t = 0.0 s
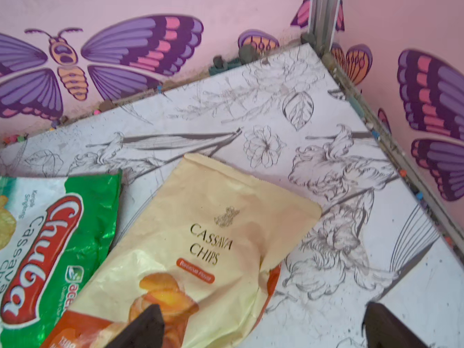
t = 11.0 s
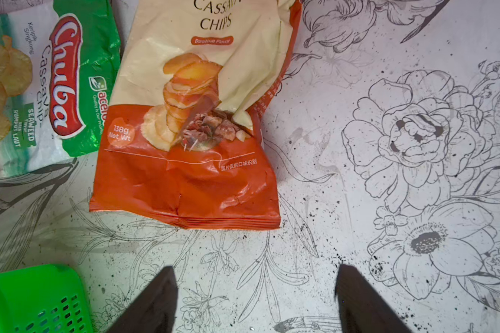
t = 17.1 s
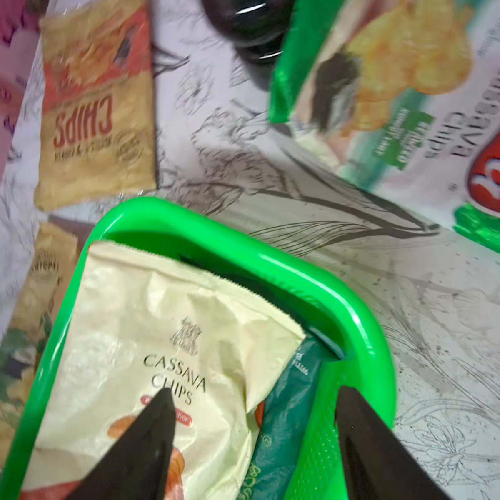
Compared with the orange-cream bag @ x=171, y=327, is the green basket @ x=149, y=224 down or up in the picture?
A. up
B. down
A
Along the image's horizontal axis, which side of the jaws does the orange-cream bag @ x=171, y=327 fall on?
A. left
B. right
A
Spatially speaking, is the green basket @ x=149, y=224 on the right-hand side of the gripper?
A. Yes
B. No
B
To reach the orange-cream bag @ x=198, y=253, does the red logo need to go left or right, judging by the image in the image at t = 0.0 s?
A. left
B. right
B
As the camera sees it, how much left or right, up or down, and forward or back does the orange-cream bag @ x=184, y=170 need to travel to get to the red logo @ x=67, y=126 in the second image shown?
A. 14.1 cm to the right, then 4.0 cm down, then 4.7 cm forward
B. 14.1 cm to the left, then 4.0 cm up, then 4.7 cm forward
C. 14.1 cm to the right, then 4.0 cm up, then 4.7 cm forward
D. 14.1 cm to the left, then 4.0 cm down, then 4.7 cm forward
B
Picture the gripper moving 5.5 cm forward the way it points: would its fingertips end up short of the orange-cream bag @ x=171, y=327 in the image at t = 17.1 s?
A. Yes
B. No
A
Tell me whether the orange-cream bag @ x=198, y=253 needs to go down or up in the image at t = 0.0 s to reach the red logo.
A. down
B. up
A
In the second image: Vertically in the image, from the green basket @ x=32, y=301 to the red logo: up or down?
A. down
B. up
B
